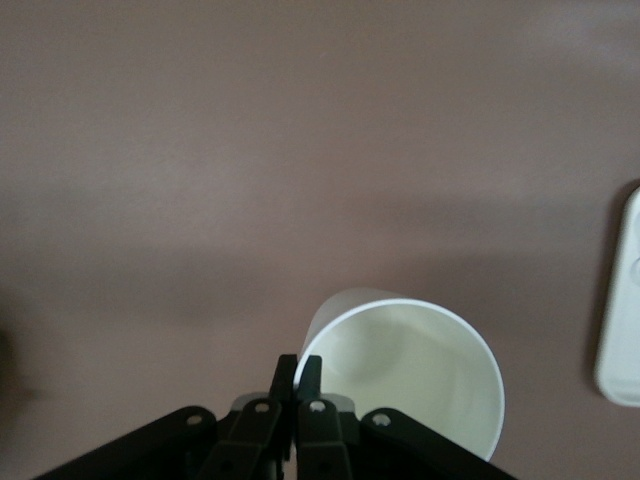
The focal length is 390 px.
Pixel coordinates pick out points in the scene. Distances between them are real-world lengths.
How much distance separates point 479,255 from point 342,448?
31.7 cm

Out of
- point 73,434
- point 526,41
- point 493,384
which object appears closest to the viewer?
point 493,384

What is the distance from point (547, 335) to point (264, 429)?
36.5 centimetres

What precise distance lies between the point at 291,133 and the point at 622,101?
307 millimetres

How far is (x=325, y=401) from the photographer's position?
12.1 cm

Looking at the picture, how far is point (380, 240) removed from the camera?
1.210 ft

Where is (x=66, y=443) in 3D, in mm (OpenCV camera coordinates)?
(-261, 203, 391)

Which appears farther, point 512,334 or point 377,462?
point 512,334

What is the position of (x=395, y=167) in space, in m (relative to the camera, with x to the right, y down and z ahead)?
(0.067, -0.072, 0.361)

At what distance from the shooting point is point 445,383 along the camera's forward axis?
18.1 cm

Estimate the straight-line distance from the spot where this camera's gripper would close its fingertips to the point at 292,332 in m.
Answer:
0.217

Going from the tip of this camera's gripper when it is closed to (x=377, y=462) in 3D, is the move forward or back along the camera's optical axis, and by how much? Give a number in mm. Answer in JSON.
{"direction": "back", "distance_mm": 57}

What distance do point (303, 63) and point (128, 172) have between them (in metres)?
0.191

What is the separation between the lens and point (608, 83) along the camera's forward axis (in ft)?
1.159

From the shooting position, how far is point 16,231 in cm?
36.6

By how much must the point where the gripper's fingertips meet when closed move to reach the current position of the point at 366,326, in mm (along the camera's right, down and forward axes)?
(35, -15, 61)

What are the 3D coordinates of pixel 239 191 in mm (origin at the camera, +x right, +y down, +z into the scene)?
(-78, -49, 363)

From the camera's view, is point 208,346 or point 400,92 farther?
point 208,346

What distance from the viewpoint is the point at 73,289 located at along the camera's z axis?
37.3 centimetres

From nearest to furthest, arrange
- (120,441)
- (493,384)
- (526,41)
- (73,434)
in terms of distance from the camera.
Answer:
(120,441) → (493,384) → (526,41) → (73,434)

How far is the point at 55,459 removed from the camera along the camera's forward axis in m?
0.393

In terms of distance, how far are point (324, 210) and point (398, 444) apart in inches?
11.00

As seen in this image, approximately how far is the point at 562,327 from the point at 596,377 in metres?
0.058

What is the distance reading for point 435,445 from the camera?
0.099 metres

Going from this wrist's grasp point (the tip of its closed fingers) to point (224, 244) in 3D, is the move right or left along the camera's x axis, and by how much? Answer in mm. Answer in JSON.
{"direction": "left", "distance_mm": 83}

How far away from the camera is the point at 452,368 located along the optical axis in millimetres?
178

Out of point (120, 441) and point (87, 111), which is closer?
point (120, 441)
